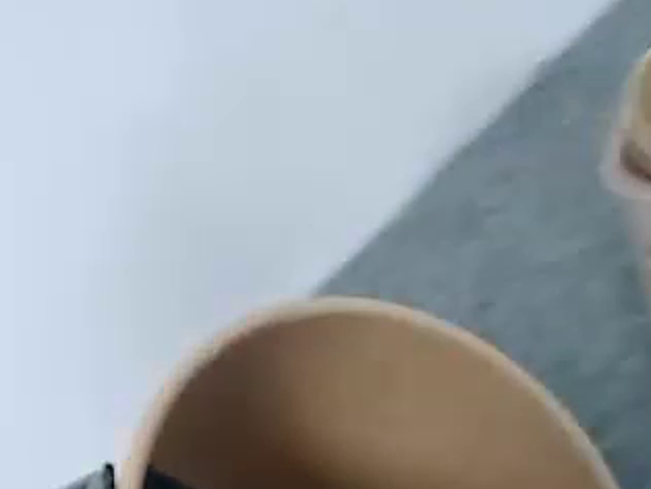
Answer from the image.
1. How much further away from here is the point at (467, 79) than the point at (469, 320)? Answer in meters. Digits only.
0.083
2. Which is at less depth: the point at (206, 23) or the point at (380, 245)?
point at (206, 23)
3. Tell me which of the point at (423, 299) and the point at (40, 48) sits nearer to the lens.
point at (40, 48)
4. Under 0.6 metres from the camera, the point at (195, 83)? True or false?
true
